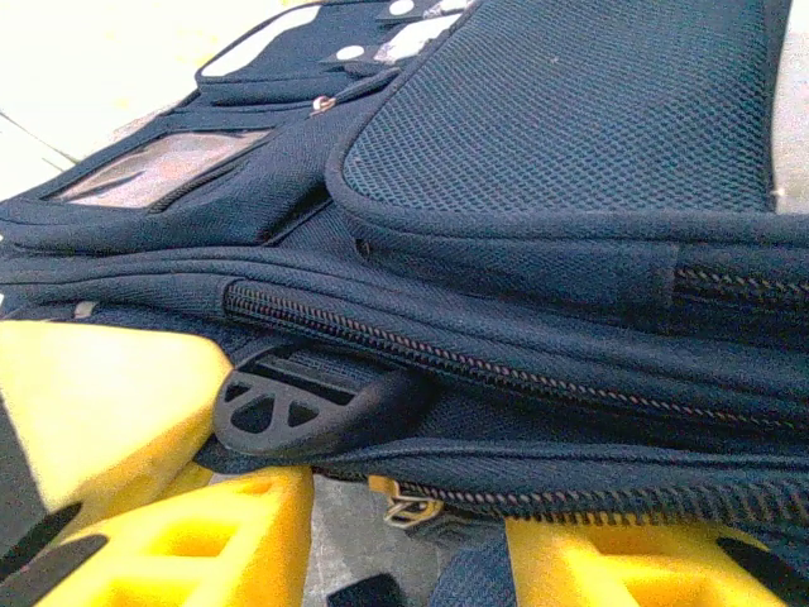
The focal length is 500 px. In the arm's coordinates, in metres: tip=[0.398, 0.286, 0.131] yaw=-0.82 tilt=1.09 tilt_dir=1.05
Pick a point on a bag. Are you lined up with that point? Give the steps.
Bag: pixel (422, 357)
Spot straight below the gripper: (411, 485)
Gap right in the image ≈ 0.010 m
Gap up in the image ≈ 0.018 m
Image right, in the arm's axes = (cos(yaw), sin(yaw)) = (cos(-0.82), sin(-0.82)) = (0.682, -0.731)
Image up, in the arm's axes = (-sin(yaw), cos(yaw)) = (0.731, 0.682)
Move = gap right · image right + gap up · image up = 0.010 · (0.682, -0.731) + 0.018 · (0.731, 0.682) = (0.020, 0.005) m
Goal = tip + move = (0.398, 0.286) + (0.020, 0.005) = (0.418, 0.291) m
Distance to move = √(0.020² + 0.005²) = 0.021 m
Lined up (within 0.02 m)? 0.021 ≥ 0.02, so no
